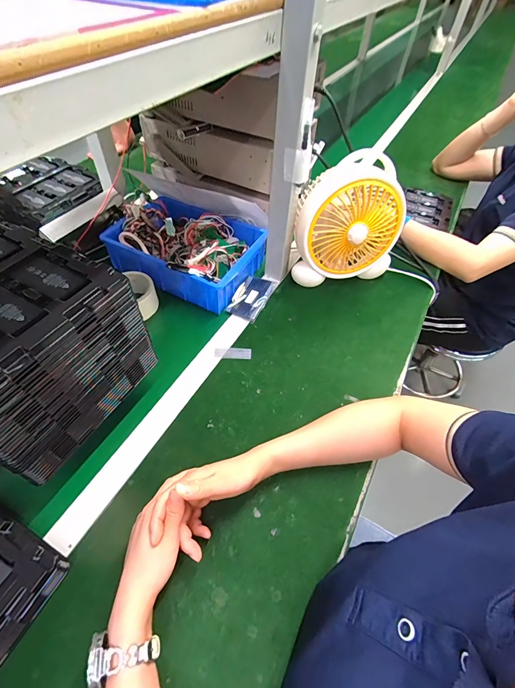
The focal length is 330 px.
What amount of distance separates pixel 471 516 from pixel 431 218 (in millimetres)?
831

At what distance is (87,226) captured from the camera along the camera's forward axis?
2.237 ft

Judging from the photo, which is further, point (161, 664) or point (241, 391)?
point (241, 391)

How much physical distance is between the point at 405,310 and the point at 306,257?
231 millimetres

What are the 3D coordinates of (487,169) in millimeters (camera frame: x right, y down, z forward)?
(664, -505, 959)

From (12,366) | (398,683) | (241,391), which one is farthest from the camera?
(241,391)

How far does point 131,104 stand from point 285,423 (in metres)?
0.436

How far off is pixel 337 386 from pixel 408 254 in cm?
39.5

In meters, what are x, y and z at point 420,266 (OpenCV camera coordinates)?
(0.369, -0.176, 0.751)

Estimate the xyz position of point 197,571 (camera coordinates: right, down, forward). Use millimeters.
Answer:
(-73, 273, 399)

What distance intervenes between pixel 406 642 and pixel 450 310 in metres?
0.925

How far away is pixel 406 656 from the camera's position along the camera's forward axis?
0.216 meters

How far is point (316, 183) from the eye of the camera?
635mm

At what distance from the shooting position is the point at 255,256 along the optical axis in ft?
2.408

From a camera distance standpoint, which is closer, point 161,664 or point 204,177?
point 161,664

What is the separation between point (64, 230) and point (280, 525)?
653mm

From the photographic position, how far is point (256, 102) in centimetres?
63.1

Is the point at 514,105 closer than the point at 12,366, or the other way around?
the point at 12,366

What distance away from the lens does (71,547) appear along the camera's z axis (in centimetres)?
41.1

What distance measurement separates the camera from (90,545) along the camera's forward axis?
414 mm

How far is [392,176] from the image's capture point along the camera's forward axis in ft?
2.006

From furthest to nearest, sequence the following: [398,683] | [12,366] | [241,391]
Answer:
[241,391] > [12,366] > [398,683]

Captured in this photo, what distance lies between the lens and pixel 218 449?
1.624 feet
